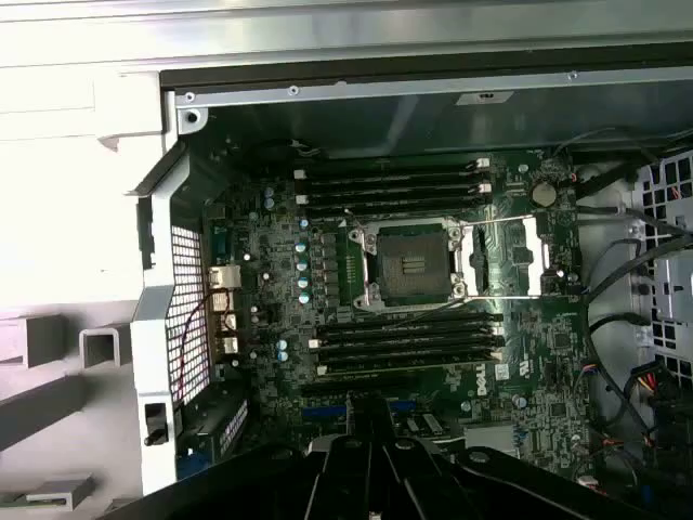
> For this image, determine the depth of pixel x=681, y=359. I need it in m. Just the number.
0.341
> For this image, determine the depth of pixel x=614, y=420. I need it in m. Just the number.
0.357
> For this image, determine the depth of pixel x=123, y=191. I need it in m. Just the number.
0.209
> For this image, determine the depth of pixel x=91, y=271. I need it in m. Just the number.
0.370
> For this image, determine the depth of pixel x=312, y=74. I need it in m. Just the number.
0.207
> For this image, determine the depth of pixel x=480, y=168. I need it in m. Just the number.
0.344
